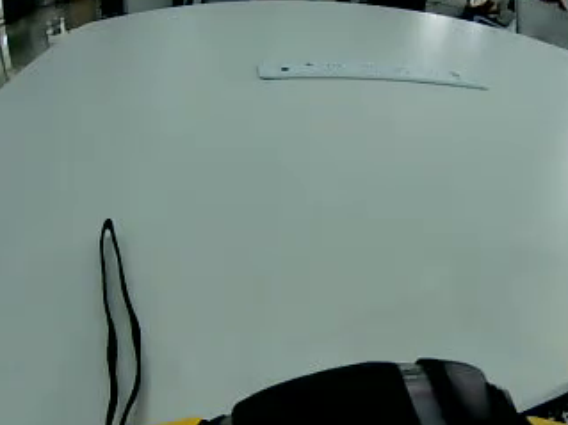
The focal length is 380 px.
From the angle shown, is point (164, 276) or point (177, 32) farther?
point (177, 32)

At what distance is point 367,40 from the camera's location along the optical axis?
567 mm

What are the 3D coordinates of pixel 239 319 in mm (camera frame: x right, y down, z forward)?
(-22, 49, 171)

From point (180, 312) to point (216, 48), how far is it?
1.430 ft

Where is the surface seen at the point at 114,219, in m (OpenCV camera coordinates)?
(-0.110, 0.002, 0.225)

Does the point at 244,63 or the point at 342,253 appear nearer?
the point at 342,253

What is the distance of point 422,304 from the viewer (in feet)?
0.57

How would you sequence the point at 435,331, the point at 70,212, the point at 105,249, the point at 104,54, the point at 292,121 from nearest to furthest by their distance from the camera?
the point at 435,331 → the point at 105,249 → the point at 70,212 → the point at 292,121 → the point at 104,54

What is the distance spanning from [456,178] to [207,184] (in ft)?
0.59

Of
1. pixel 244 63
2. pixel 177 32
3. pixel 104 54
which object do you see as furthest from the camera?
pixel 177 32

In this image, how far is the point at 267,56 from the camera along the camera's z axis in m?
0.47

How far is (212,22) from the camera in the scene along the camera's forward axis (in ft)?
2.15

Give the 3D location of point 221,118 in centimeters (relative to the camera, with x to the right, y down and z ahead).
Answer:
(-5.8, -8.3, 32.5)

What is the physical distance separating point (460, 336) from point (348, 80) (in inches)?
12.86

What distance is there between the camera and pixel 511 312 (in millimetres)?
167

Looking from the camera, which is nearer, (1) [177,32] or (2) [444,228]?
(2) [444,228]

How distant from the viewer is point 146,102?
0.36m

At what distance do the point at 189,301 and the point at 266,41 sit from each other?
18.03 inches

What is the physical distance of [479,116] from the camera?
1.177 feet

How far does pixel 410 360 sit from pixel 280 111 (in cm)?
25.1

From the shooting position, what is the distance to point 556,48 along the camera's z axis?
90.8cm

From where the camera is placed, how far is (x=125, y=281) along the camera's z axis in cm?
18.8

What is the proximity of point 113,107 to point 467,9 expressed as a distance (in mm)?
3380
